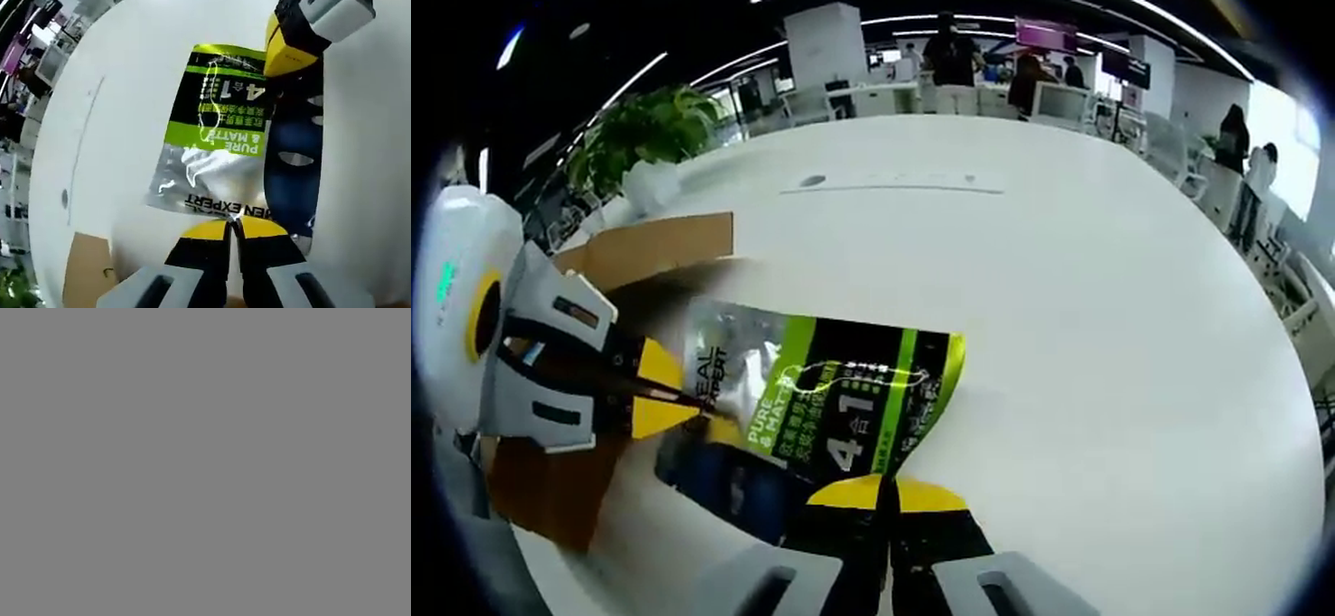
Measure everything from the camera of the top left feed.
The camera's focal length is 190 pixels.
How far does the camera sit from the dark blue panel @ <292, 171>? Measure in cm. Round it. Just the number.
12
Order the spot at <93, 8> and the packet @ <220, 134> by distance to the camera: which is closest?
packet @ <220, 134>
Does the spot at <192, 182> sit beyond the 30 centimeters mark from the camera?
no
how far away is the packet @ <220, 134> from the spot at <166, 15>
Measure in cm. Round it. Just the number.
27
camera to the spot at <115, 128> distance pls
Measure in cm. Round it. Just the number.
23
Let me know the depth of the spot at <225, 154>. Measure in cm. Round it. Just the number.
14
